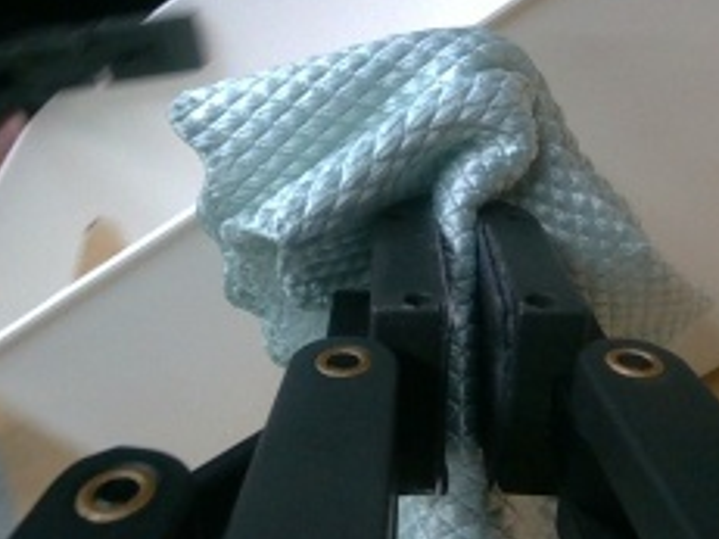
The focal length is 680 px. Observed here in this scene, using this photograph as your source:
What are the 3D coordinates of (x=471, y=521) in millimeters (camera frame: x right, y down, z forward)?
(15, 33, 91)

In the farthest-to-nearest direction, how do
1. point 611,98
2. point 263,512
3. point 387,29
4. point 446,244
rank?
1. point 387,29
2. point 611,98
3. point 446,244
4. point 263,512

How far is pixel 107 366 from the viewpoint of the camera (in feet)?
0.538

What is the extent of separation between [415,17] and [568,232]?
0.205 m

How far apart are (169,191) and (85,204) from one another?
0.042m

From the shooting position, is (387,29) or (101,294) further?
(387,29)

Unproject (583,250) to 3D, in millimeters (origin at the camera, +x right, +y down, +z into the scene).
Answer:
(36, -3, 107)

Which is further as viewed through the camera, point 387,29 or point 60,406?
point 387,29

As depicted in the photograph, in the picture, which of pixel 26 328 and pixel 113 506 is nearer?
pixel 113 506

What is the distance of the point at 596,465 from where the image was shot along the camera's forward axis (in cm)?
7.1

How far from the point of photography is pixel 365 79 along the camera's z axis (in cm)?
9.5

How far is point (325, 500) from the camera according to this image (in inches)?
2.16

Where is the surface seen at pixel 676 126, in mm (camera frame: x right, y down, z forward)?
(69, -31, 144)

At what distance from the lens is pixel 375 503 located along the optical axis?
5.4 centimetres

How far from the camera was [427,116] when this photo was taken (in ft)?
0.305

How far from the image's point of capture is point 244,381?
0.562 feet

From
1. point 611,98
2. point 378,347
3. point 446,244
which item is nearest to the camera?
point 378,347

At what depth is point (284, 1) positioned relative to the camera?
0.276 meters

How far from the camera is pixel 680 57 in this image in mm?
128

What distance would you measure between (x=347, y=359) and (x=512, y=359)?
0.061ft

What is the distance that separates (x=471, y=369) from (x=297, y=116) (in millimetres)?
43

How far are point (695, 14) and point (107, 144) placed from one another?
230 mm
